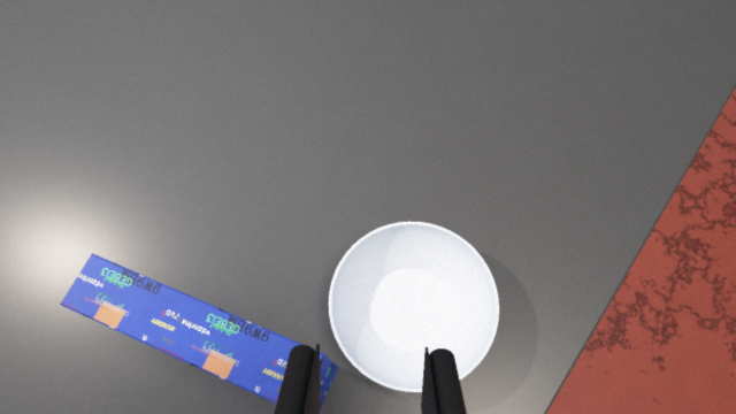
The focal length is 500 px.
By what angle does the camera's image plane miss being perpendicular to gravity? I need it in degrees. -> 21
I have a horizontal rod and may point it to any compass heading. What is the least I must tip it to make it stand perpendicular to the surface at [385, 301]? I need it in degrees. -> 90
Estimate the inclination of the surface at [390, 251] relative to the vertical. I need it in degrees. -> 46
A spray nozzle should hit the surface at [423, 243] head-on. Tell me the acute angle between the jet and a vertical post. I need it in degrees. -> 47
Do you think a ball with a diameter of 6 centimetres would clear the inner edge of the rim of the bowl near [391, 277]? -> yep
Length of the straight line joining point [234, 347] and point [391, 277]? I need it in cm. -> 14
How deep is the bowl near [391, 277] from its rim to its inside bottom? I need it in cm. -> 3
